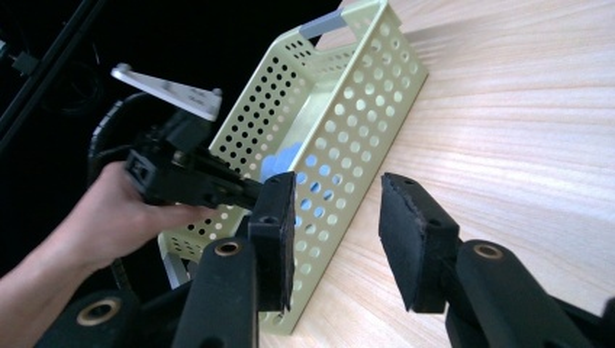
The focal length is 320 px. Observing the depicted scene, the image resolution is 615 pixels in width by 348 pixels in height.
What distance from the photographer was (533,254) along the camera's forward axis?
0.544 ft

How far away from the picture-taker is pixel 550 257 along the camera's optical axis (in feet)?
0.52

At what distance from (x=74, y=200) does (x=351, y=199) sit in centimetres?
91.6

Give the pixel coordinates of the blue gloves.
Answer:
(286, 158)

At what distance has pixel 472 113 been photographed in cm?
23.6

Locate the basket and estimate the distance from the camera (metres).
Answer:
(348, 122), 0.249 metres

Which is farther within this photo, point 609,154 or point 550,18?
point 550,18

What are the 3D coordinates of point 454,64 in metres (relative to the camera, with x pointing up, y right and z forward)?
(0.095, 0.129, 0.273)

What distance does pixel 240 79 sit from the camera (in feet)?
3.17

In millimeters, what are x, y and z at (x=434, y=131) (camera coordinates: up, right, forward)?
(35, 103, 254)

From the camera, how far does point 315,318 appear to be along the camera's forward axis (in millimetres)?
251

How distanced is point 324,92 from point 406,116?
0.16m

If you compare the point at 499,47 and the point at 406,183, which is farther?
the point at 499,47

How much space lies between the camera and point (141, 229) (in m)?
0.26

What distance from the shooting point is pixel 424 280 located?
7.5 cm

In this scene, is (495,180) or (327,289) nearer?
(495,180)

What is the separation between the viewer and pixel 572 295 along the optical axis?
0.15 metres

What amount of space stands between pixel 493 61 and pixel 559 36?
41 millimetres

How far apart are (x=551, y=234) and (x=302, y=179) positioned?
0.499 feet
